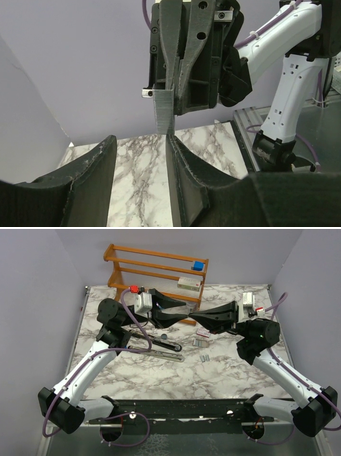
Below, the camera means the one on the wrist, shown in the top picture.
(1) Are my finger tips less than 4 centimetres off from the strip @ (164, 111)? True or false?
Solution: True.
